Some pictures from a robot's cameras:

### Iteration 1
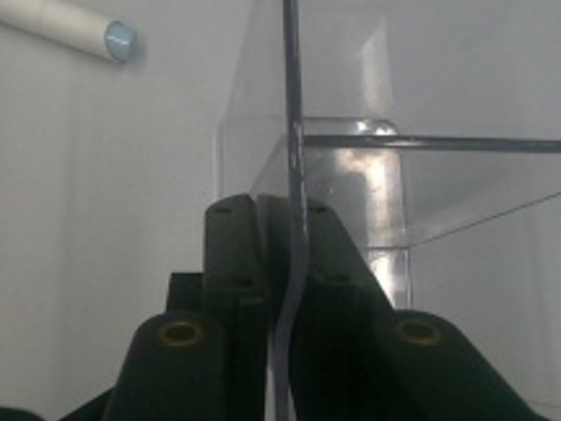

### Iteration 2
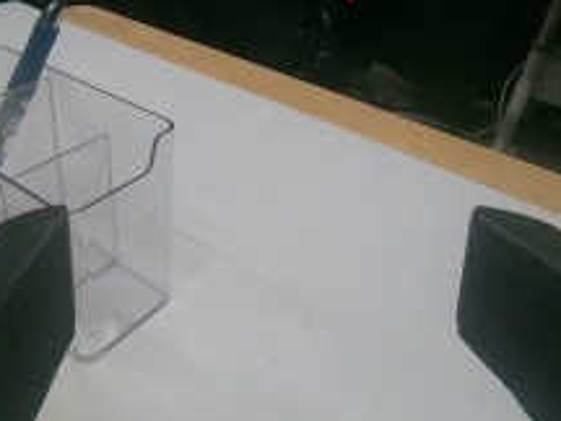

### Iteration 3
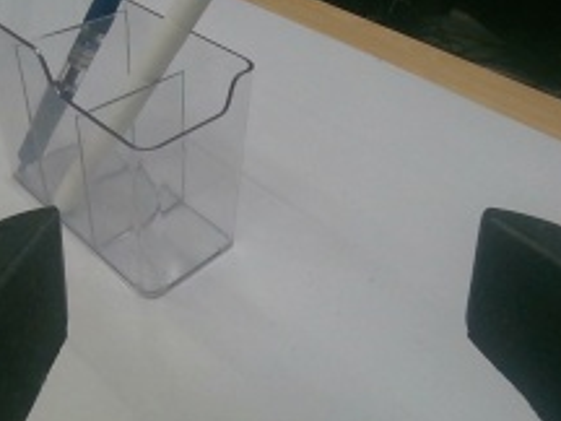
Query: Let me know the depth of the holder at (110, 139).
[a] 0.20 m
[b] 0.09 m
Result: [a]
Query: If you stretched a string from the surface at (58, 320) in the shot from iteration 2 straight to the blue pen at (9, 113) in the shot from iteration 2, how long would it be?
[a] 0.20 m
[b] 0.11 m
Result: [a]
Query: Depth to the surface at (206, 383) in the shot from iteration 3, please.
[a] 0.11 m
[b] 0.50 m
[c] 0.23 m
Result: [c]
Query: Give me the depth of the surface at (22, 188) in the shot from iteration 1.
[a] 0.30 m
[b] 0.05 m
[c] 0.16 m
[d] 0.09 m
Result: [c]
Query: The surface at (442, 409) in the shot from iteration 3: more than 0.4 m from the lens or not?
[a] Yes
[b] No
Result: [b]
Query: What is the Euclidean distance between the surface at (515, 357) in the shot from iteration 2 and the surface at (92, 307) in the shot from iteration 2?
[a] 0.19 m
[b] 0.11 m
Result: [a]
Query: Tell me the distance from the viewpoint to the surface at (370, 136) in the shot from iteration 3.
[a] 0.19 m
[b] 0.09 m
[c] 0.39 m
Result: [c]
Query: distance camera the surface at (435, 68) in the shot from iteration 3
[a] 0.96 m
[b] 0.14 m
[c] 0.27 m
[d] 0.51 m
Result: [d]
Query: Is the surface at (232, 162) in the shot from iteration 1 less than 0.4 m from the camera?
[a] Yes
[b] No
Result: [a]
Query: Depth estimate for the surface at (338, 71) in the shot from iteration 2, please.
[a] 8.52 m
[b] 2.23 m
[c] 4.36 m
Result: [b]
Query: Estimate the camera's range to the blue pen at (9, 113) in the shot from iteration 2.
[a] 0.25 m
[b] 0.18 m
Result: [a]
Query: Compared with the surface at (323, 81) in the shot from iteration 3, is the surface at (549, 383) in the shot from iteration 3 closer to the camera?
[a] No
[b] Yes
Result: [b]
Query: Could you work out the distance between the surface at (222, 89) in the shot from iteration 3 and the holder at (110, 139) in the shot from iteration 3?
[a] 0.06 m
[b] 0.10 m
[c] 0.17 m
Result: [a]
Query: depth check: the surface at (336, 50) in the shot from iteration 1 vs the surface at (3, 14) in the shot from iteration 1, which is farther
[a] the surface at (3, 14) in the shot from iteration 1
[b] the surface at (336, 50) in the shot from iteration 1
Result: [b]
